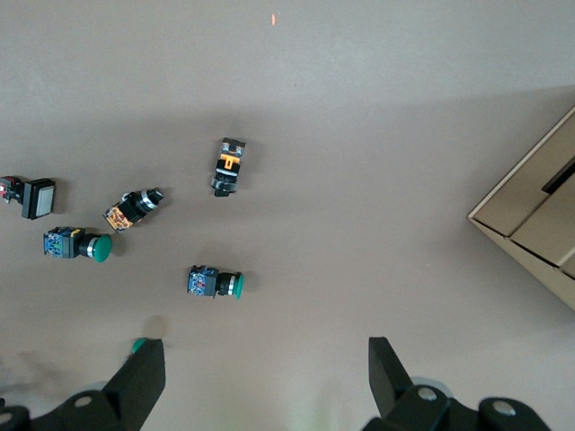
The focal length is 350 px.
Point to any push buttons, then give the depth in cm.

<213, 282>, 50.2 cm

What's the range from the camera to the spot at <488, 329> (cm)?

59.4

